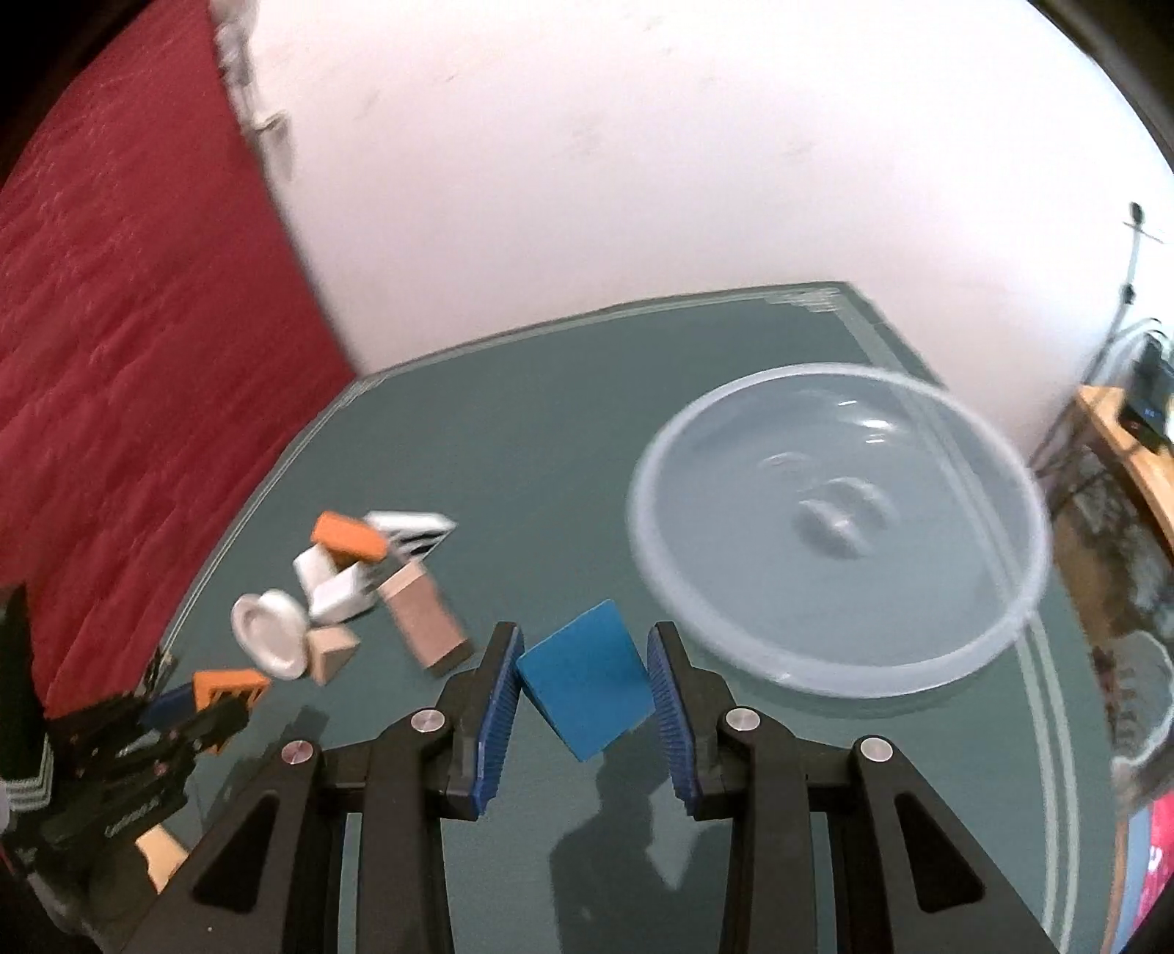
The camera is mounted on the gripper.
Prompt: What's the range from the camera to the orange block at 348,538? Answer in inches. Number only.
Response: 11.5

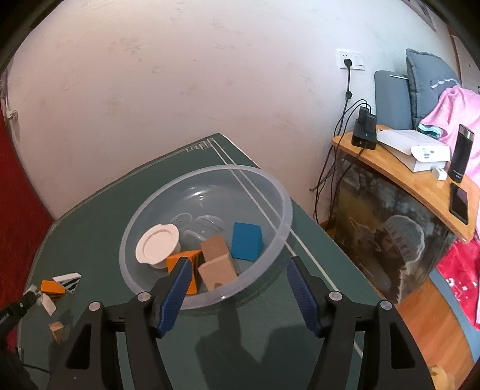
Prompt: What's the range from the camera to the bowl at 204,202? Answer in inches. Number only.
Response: 11.0

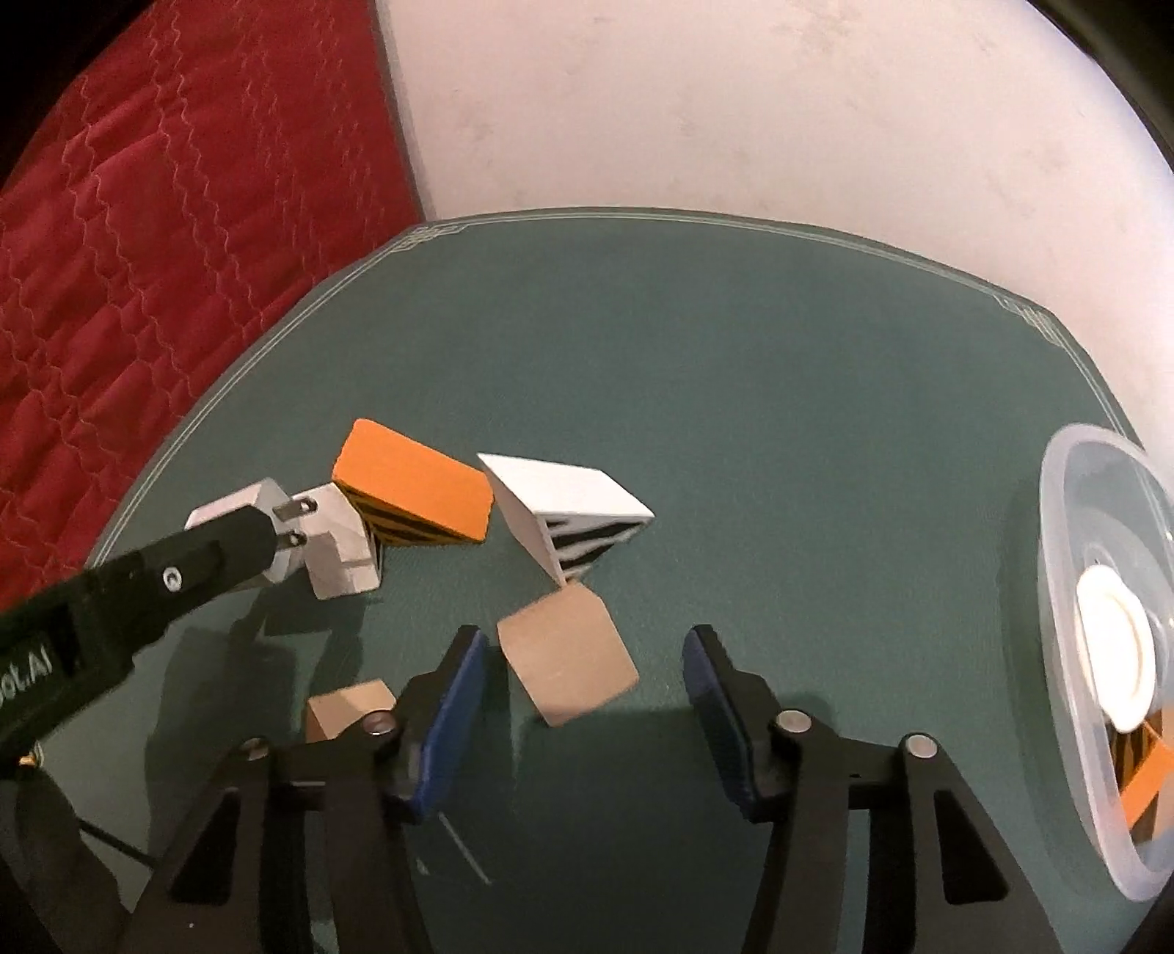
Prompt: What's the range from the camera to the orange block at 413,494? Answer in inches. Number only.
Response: 5.7

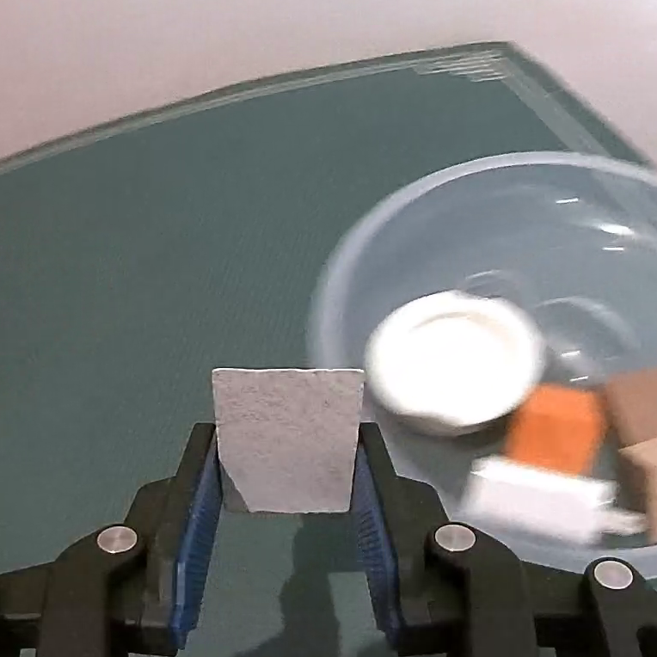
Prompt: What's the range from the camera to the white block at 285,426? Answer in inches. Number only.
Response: 4.5

